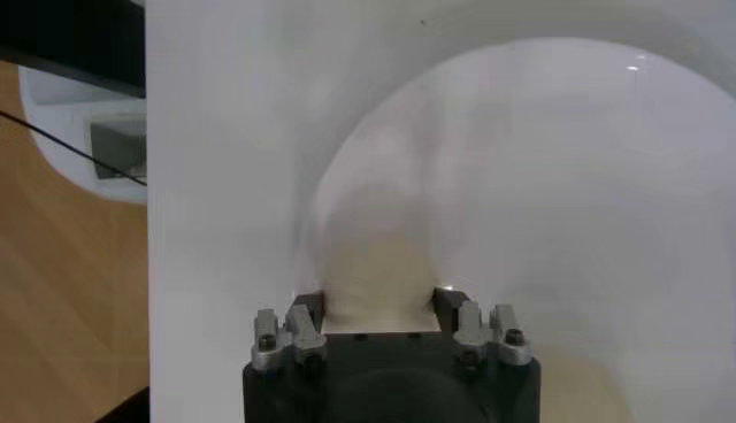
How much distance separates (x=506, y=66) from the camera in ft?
0.776

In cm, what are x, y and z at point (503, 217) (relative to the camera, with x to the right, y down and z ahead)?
(8.8, 0.0, 25.1)

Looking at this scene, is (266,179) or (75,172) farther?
(75,172)

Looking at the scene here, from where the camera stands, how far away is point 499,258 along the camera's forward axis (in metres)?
0.251

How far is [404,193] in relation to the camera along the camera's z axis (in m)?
0.251

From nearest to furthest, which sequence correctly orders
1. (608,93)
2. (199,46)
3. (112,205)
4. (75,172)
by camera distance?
(608,93), (199,46), (75,172), (112,205)

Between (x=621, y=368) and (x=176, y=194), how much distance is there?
32.6 cm

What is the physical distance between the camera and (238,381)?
0.868 feet

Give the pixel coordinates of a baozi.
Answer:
[370, 276]

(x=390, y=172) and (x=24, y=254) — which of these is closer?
(x=390, y=172)

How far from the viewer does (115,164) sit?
33.82 inches

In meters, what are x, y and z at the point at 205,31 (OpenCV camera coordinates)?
(-0.121, -0.137, 0.276)

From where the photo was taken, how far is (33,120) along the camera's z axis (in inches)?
32.71

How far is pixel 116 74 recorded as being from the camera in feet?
2.288

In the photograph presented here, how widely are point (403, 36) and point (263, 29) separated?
0.101 meters

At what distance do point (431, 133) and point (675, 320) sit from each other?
7.76 inches

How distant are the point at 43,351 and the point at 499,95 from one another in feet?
4.654

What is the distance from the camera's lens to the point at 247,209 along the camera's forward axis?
269mm
